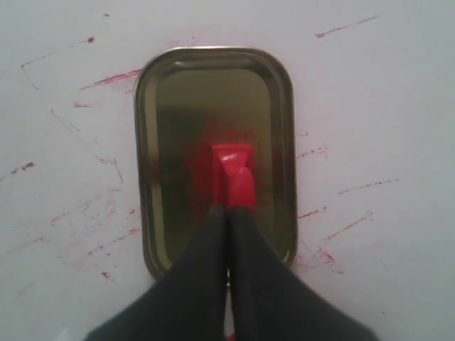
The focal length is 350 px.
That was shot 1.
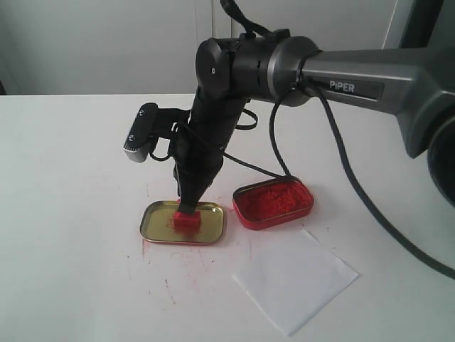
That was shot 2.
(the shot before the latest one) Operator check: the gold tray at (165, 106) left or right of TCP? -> left
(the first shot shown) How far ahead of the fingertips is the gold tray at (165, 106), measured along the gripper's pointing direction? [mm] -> 96
